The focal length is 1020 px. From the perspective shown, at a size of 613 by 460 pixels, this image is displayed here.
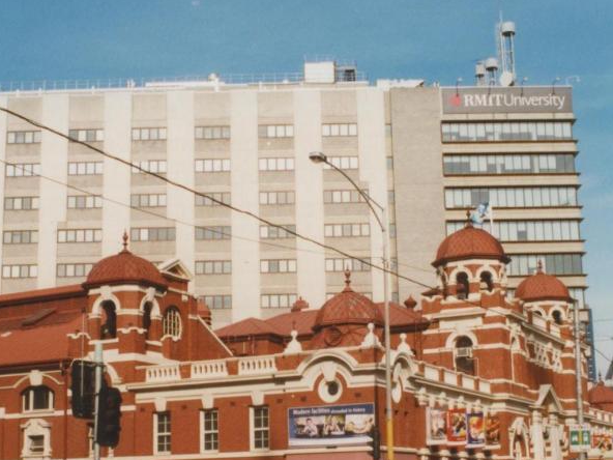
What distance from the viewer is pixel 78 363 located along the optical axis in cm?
2091

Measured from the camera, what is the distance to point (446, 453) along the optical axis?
152 feet

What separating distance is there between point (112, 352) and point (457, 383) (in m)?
16.5

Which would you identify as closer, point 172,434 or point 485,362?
point 172,434

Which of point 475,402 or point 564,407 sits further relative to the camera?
point 564,407

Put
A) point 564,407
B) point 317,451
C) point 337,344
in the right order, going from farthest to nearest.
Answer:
point 564,407 > point 337,344 > point 317,451

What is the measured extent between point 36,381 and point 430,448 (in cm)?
1821

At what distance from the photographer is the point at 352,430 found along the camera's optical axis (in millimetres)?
40340

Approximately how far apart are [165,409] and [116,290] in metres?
6.01

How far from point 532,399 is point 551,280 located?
42.0 ft

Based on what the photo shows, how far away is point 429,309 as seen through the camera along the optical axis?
55.7 m

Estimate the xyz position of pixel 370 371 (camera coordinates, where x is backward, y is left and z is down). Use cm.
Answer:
(-4091, -256, 568)

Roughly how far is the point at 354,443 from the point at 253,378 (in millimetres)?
5483

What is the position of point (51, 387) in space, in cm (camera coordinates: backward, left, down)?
(-4639, 1175, 727)

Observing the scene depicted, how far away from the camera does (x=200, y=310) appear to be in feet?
181

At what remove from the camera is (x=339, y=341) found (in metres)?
48.6

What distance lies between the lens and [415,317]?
56.6 metres

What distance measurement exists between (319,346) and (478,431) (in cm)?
873

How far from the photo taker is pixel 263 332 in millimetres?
58302

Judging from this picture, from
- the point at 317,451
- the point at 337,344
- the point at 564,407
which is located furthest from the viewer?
the point at 564,407

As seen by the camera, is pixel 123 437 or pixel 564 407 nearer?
pixel 123 437

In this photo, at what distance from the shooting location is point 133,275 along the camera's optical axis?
46664mm

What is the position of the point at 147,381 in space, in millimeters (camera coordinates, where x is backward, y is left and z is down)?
(-45587, 7166, 6841)
